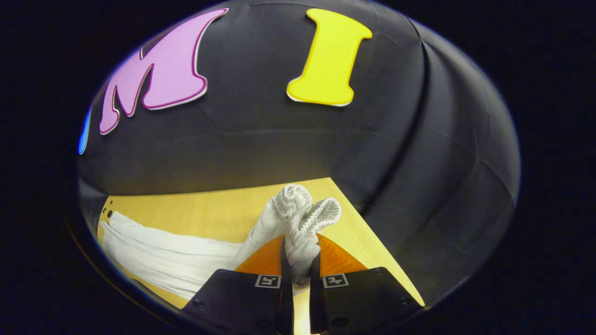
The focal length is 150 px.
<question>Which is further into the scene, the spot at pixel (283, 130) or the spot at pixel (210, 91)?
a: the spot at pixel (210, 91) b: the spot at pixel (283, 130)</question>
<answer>b</answer>
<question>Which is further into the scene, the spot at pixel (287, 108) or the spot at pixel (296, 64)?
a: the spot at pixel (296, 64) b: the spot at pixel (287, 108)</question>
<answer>b</answer>
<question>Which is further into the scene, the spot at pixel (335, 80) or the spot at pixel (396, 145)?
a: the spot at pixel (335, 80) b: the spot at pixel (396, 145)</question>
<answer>b</answer>
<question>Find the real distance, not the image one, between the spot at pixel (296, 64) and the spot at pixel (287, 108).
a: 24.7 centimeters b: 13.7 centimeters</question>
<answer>b</answer>
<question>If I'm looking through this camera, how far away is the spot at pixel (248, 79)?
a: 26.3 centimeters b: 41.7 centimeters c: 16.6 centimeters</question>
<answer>a</answer>
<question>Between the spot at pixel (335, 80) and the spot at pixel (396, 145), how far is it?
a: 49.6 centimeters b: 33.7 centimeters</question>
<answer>a</answer>
